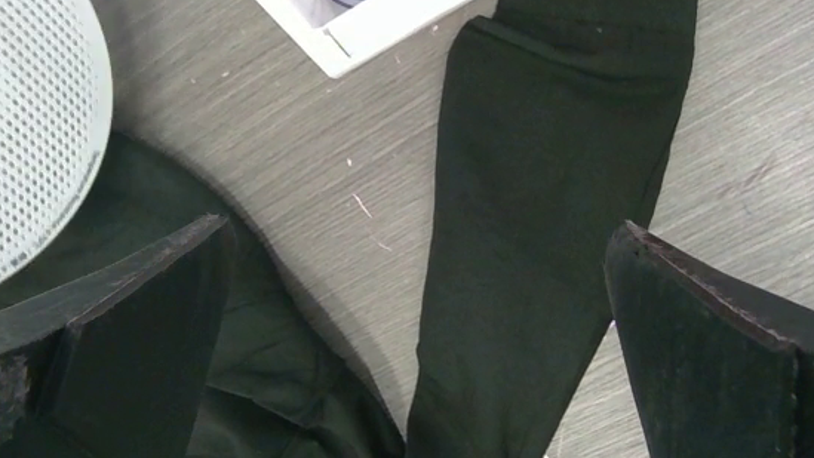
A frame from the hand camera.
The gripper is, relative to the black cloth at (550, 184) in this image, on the left.
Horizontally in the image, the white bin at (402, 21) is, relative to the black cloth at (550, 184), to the left.
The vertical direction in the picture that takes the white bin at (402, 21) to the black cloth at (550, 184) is down.
